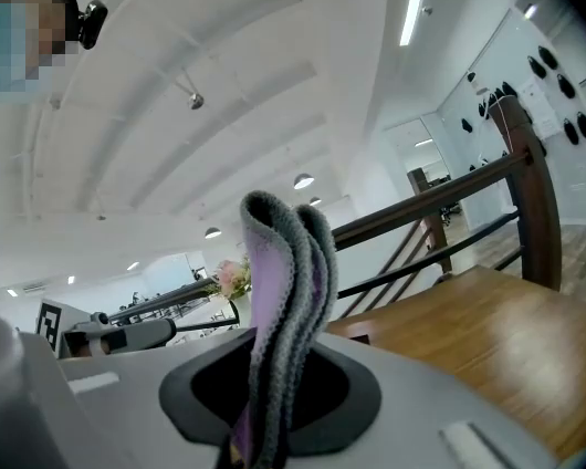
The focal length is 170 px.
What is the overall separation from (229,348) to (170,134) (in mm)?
4639

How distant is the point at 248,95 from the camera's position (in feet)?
9.68

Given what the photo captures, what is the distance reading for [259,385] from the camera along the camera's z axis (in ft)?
0.20

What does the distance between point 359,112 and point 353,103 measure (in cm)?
18.9

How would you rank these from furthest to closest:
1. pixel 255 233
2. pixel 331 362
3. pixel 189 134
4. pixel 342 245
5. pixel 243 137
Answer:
pixel 243 137
pixel 189 134
pixel 342 245
pixel 255 233
pixel 331 362

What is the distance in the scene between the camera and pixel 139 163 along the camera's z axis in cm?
314.2

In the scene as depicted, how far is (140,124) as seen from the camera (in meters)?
2.29

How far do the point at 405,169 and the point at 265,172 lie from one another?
412.7cm

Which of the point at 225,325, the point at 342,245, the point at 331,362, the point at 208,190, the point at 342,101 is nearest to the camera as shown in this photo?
the point at 331,362

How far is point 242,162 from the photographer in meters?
4.81

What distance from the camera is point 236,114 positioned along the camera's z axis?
3.31 m

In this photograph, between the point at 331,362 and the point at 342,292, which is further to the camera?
the point at 342,292

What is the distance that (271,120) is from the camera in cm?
376.2

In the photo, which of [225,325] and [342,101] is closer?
[225,325]

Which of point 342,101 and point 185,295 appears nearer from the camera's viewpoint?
point 185,295

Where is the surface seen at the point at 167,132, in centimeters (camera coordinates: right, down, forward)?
(-272.0, -236.8, 287.5)

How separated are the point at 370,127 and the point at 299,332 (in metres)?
3.44

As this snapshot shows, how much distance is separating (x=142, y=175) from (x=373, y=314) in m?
5.68

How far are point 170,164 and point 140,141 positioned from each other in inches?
45.25

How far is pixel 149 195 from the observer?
4.34 meters

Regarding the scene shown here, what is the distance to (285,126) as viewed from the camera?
407.8 cm

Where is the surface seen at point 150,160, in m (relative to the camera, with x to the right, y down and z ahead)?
(-3.588, -1.997, 3.308)

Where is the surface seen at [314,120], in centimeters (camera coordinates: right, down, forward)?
(62.0, -306.5, 409.4)
